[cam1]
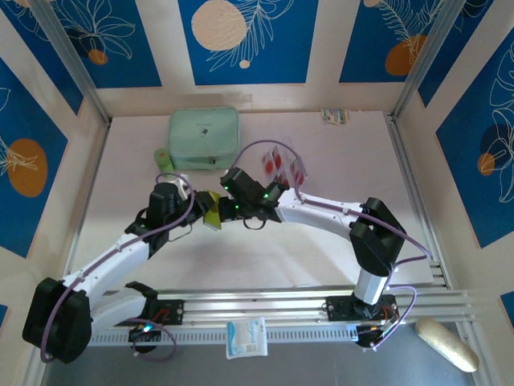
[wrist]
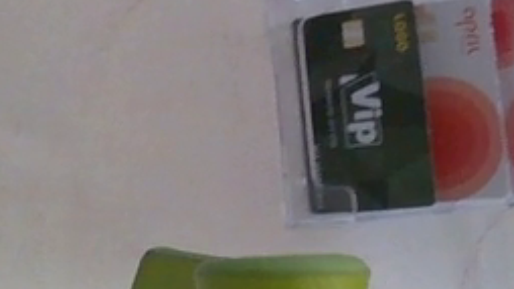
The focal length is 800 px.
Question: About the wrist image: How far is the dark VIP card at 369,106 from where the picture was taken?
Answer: about 33.1 cm

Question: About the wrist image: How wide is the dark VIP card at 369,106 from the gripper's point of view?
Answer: about 5.2 cm

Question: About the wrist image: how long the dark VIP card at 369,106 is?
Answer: about 8.5 cm

